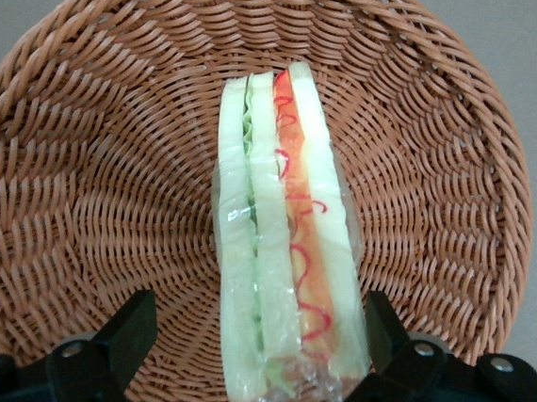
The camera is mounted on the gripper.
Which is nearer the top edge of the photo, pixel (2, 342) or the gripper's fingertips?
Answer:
the gripper's fingertips
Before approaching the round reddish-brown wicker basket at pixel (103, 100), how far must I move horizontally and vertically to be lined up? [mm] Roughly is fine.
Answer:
92mm to the left, 90mm up
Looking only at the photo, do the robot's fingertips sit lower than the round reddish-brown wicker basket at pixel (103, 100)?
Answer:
yes
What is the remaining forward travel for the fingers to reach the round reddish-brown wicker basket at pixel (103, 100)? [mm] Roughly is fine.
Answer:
~55mm
